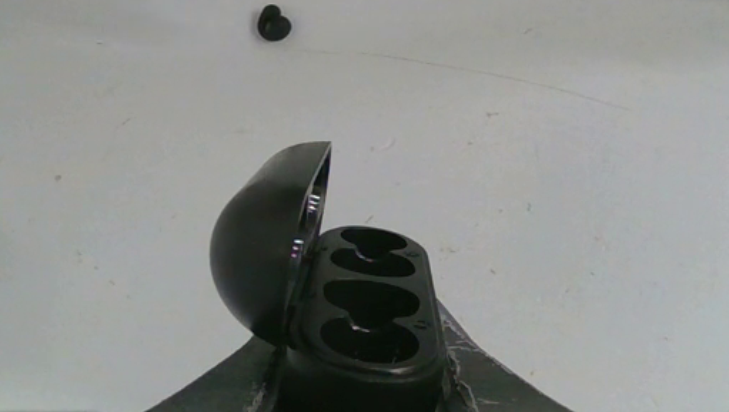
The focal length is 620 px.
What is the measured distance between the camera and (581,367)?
358 mm

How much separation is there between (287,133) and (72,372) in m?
0.203

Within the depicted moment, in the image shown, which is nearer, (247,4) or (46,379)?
(46,379)

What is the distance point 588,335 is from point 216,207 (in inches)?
9.73

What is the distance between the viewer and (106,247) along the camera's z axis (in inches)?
15.70

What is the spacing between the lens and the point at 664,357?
0.357 meters

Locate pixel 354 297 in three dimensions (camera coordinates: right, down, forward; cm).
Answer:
(-0.2, 1.7, 11.3)

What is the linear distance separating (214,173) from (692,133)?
1.041ft

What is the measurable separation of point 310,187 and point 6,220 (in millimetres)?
377

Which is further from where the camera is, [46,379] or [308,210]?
[46,379]

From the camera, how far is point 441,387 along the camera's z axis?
3.64 inches

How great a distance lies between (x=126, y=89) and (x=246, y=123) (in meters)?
0.092

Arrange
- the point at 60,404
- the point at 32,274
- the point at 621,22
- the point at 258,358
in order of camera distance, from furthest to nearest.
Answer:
the point at 621,22 > the point at 32,274 > the point at 60,404 > the point at 258,358

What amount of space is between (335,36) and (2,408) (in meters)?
0.323

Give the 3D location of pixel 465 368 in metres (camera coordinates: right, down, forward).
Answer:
(0.016, 0.026, 0.096)

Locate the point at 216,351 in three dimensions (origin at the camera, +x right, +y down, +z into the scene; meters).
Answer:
(-0.090, 0.089, 0.373)

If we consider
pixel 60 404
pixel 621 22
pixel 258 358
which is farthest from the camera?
pixel 621 22

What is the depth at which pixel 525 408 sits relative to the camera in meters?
0.079

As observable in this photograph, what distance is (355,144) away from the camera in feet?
1.354

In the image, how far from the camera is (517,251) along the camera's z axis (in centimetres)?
38.3

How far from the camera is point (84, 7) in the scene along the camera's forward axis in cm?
46.2

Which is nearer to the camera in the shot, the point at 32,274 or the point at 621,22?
the point at 32,274

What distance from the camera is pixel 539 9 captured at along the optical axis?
1.442ft
